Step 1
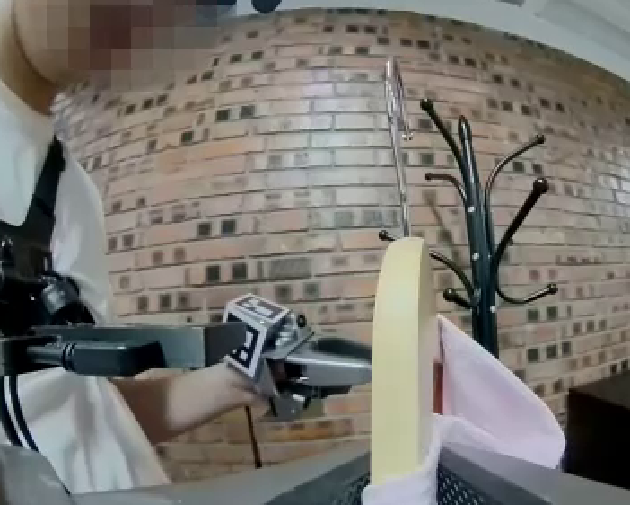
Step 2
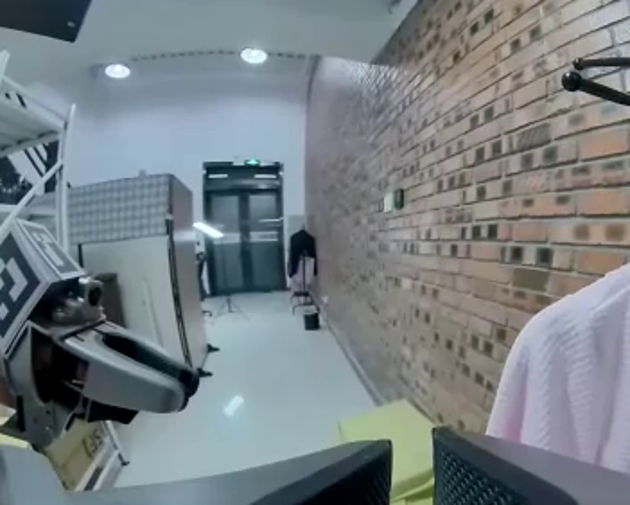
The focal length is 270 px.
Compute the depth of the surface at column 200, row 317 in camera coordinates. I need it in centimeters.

333.6 cm

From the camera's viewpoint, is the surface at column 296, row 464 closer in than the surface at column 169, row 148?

yes

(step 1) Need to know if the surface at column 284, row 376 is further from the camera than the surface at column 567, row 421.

no

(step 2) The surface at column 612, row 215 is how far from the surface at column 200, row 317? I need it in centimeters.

372.0 cm

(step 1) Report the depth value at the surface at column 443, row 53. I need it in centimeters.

92.6 cm

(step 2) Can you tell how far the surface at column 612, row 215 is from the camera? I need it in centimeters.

36.7 cm

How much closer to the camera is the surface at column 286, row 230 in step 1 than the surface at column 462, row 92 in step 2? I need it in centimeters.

13.5 cm

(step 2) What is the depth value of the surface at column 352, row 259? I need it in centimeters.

264.3 cm

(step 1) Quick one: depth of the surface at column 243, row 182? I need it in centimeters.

85.3 cm

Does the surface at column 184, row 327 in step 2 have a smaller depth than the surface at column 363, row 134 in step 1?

no

